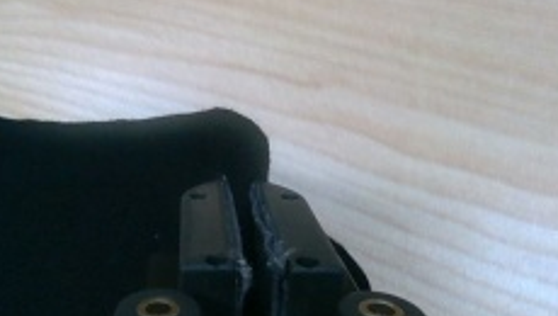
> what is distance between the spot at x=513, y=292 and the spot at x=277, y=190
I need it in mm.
105
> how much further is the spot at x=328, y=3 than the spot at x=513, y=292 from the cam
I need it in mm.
59
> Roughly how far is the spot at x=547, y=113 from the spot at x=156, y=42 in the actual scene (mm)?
154
